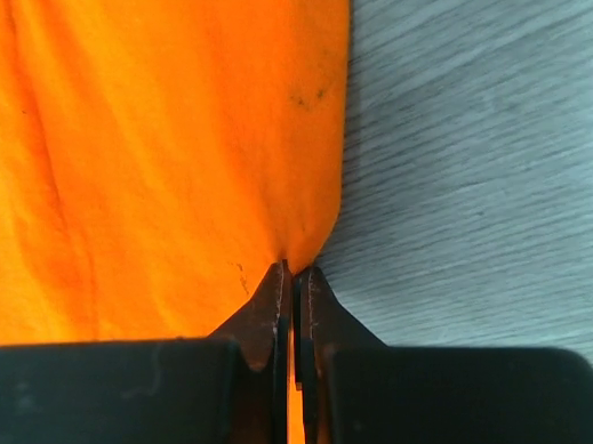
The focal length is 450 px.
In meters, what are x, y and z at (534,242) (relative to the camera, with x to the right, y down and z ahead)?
(0.066, 0.006, 0.122)

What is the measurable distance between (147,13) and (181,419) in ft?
0.422

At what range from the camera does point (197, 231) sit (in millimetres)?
154

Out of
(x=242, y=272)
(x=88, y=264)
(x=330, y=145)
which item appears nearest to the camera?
(x=330, y=145)

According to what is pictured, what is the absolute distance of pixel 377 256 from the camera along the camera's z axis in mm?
140

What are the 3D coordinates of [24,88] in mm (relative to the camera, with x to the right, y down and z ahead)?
(-97, -47, 160)

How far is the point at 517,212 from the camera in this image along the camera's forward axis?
4.74 inches

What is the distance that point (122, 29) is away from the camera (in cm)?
13.5

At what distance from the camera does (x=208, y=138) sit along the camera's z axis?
0.139 metres

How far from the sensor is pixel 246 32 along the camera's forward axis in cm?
12.1

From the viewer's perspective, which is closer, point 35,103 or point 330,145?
point 330,145

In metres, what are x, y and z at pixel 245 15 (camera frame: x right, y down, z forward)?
(-0.014, -0.055, 0.119)

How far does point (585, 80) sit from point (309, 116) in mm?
68

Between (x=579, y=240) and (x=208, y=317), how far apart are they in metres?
0.124

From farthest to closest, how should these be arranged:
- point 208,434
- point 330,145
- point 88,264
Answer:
point 88,264 > point 330,145 > point 208,434

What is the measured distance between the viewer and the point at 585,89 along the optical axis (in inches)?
4.10

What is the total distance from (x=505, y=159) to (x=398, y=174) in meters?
0.029

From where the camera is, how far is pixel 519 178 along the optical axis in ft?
0.383

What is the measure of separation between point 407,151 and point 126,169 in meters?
0.095

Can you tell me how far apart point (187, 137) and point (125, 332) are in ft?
0.297

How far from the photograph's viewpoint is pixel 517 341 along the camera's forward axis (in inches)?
5.31

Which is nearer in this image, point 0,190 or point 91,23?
point 91,23

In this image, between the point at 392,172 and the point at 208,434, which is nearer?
the point at 208,434
